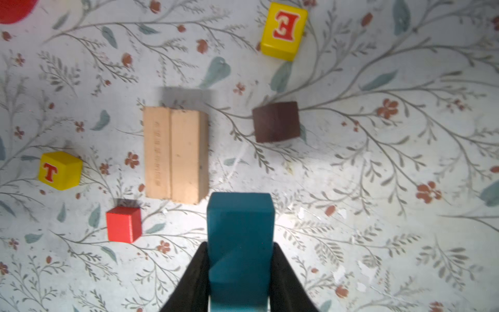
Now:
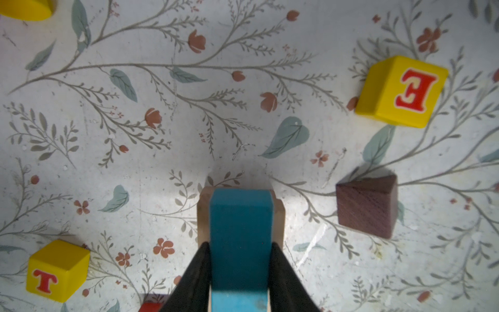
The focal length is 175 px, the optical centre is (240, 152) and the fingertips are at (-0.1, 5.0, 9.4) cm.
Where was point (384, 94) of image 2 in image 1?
[266, 29]
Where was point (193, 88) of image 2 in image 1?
[152, 38]
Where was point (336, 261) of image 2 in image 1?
[256, 175]
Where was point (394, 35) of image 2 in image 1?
out of view
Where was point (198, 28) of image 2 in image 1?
out of view
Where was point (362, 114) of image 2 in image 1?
[267, 54]
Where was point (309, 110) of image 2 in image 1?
[229, 52]
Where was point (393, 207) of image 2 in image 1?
[294, 125]
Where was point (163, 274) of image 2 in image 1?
[131, 182]
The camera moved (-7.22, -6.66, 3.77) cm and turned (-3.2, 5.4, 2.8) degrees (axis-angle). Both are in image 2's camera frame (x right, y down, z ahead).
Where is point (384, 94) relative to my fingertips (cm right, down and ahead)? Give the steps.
Match in image 1: (266, 29)
Lens distortion: small
Corrected for the turn = (266, 29) rotated by (3.2, -5.4, -2.8) degrees = (244, 14)
Shift in x = 244 − 384 = -140 px
Pixels from centre = 244 − 240 = 4 px
Depth = (focal length × move right − pixels from centre × move ahead) / shift = (175 × (-7.22) − 4 × 3.77) / (-140) = (-1263.5 − 15.08) / (-140) = -1278.58 / (-140) = 9.1 cm
Right of the camera ≈ 7.6 cm
Down from the camera ≈ -2.8 cm
From the fingertips = (right, down, depth) − fingertips = (7.6, -2.8, 9.1) − (-0.1, 5.0, 9.4) = (7.7, -7.8, -0.3) cm
Is that point where the fingertips would close? no
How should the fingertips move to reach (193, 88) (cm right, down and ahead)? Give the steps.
Match in image 1: (152, 38)
Lens distortion: small
Corrected for the turn = (152, 38) rotated by (3.2, -5.4, -2.8) degrees = (120, 22)
Shift in x = 120 − 193 = -73 px
Pixels from centre = 120 − 240 = -120 px
Depth = (focal length × move right − pixels from centre × move ahead) / shift = (175 × (-7.22) − (-120) × 3.77) / (-73) = (-1263.5 − (-452.4)) / (-73) = -811.1 / (-73) = 11.1 cm
Right of the camera ≈ -3.0 cm
Down from the camera ≈ -3.8 cm
From the fingertips = (right, down, depth) − fingertips = (-3.0, -3.8, 11.1) − (-0.1, 5.0, 9.4) = (-2.9, -8.8, 1.7) cm
Is that point where the fingertips would close? no
